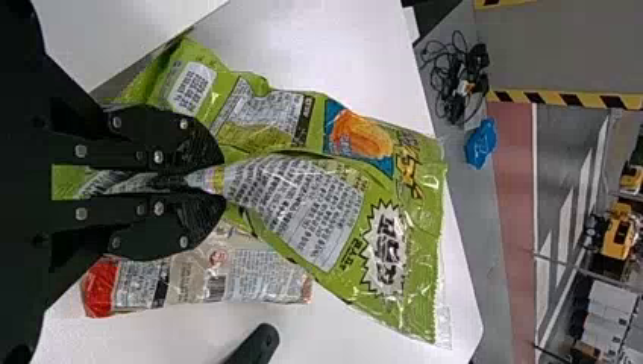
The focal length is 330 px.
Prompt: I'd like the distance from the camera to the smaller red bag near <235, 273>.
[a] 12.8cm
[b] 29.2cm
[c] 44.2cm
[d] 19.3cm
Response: b

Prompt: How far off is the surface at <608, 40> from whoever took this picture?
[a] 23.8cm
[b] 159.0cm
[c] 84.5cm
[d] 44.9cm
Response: b

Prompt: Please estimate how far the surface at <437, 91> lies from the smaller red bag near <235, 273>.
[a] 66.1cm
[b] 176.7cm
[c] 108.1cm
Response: b

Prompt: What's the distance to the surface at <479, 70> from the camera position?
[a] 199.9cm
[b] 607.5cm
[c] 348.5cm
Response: a

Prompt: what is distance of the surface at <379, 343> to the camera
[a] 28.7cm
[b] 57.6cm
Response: b

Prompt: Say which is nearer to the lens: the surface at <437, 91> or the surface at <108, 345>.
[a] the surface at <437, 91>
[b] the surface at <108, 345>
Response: b

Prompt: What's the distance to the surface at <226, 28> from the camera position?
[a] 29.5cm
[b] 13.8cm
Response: a

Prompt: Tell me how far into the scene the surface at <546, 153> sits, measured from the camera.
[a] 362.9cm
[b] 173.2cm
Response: a

